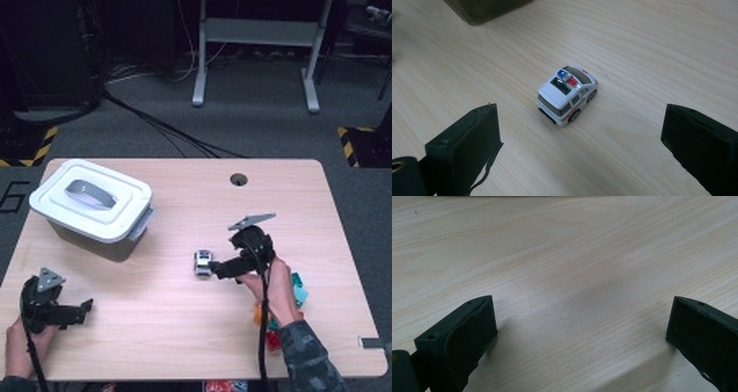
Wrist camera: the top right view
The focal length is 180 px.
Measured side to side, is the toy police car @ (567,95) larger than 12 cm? no
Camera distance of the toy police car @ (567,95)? Approximately 0.157 m.
